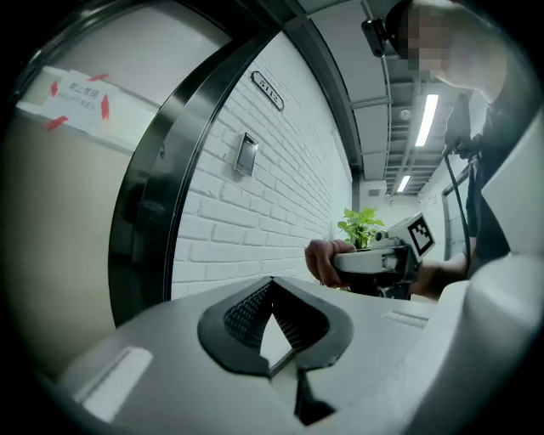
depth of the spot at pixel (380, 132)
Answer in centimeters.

169.6 centimeters

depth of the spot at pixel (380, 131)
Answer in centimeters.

167.7 centimeters

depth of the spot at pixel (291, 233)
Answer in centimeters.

73.2 centimeters

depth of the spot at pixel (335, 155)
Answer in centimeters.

173.3 centimeters

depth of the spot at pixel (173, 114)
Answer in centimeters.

21.6 centimeters

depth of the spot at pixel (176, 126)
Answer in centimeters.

22.9 centimeters

